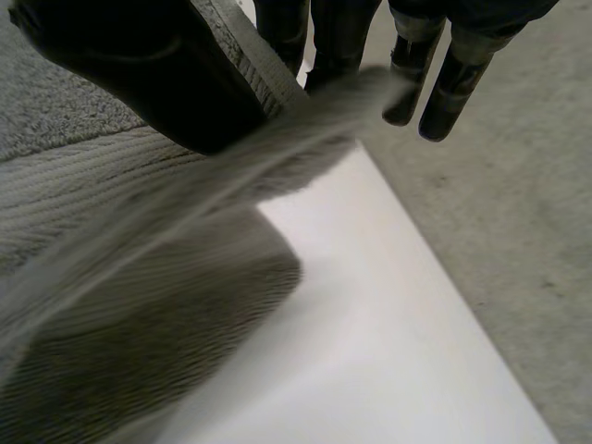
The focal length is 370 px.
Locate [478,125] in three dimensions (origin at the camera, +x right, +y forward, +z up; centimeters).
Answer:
(27.1, 52.7, 13.6)

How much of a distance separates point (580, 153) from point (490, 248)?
0.163m

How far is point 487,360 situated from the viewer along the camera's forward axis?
496 mm

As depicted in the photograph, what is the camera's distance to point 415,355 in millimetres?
424

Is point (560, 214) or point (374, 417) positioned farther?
point (560, 214)

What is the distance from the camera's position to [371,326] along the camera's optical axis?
41.2 cm

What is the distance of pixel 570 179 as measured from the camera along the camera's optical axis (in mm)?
461

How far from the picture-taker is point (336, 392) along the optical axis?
34.7 cm

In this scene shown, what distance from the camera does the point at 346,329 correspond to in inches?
15.37

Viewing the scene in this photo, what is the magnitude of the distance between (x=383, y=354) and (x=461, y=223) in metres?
0.258

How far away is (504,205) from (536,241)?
6.3 centimetres

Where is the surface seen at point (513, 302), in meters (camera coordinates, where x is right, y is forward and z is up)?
(0.311, 0.509, -0.117)

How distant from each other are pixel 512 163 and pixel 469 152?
0.060 metres

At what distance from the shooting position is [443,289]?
1.730 ft

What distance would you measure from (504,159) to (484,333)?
9.92 inches

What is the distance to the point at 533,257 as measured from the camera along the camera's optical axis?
49.1 cm

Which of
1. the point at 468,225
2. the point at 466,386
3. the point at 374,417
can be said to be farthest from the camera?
the point at 468,225

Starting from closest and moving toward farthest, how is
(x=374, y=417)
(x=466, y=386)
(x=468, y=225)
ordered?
1. (x=374, y=417)
2. (x=466, y=386)
3. (x=468, y=225)

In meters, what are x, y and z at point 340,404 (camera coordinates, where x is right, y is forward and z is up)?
(0.045, 0.343, -0.176)

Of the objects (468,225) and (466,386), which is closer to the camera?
(466,386)

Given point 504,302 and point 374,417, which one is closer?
point 374,417

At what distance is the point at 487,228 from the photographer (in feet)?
1.725

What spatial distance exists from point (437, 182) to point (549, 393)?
32.6cm
